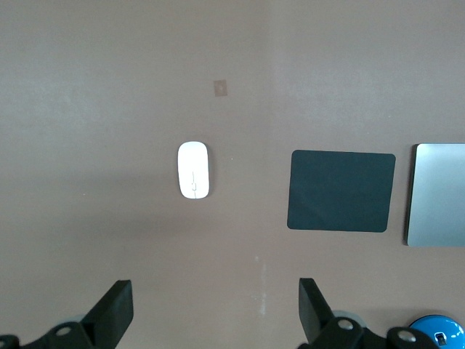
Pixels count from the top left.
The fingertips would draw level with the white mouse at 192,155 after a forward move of 390 mm.
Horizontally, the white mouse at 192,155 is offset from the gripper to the left.
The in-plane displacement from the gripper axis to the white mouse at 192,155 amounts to 71 mm left and 70 mm up.
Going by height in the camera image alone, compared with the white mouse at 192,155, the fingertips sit lower.
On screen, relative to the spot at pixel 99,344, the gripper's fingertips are higher.
